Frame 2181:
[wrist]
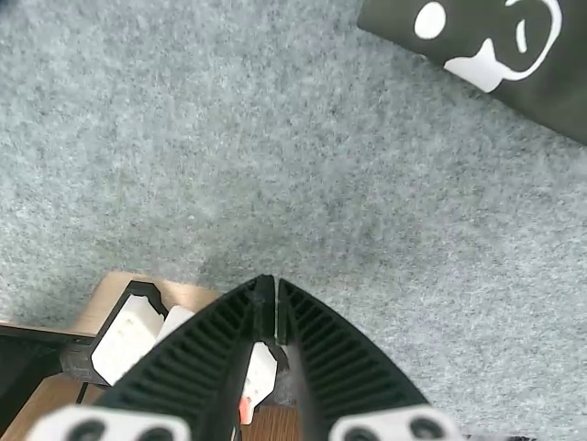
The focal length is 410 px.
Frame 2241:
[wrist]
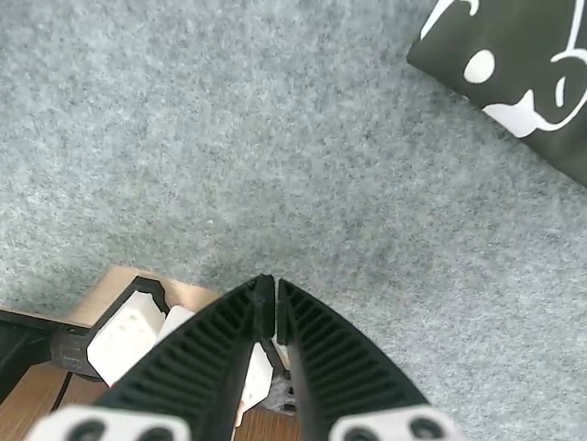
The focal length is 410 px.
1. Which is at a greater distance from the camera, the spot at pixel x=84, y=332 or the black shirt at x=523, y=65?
the spot at pixel x=84, y=332
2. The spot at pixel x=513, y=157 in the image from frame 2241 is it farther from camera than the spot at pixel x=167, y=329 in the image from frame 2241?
nope
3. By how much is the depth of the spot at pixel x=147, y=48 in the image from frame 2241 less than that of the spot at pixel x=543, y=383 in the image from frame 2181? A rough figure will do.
8cm
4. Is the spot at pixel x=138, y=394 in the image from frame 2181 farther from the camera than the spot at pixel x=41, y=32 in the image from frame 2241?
nope
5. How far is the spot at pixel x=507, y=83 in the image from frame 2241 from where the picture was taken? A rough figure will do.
15cm
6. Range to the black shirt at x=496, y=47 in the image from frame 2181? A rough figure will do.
14cm
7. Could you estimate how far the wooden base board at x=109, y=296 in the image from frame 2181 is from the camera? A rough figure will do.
25cm
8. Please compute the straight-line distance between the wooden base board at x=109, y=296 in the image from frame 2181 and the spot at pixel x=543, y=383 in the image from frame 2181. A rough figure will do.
27cm
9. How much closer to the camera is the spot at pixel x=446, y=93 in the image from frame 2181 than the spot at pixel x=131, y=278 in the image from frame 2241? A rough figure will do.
7cm
